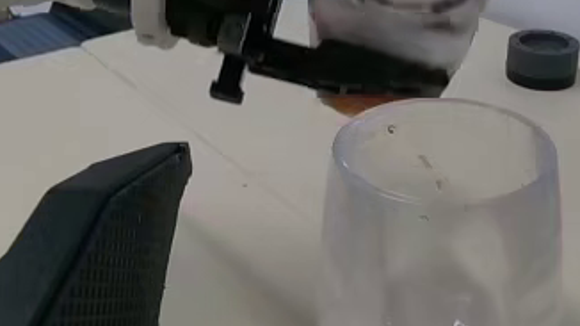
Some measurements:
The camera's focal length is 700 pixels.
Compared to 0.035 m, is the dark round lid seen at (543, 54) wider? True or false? True
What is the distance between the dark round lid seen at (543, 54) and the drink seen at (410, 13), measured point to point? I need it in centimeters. Approximately 41.6 cm
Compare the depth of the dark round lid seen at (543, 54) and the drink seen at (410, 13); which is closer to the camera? The drink
